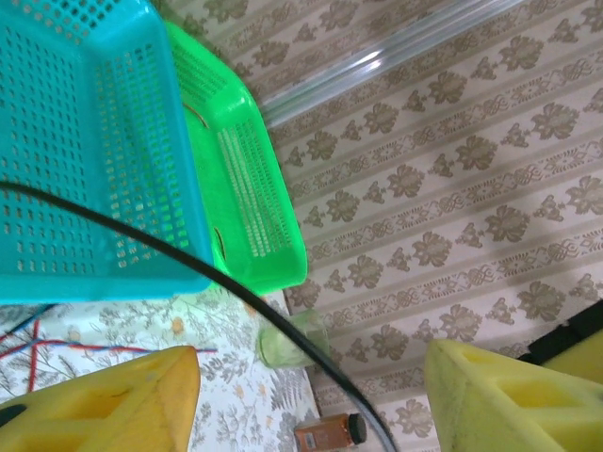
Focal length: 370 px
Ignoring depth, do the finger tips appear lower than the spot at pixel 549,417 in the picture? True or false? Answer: False.
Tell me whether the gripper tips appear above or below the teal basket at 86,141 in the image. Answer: Below.
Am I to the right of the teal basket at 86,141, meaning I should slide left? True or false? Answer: True.
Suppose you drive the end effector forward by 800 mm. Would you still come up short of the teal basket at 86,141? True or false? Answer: False.
